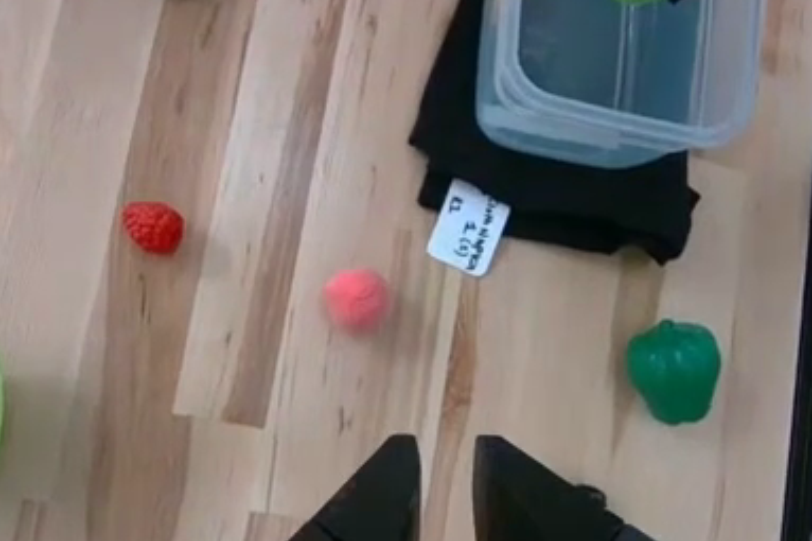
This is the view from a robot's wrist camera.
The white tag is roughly 34 mm across.
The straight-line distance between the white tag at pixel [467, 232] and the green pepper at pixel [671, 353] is 124 mm.
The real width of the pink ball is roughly 31 mm.
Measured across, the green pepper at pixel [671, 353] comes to 46 mm.
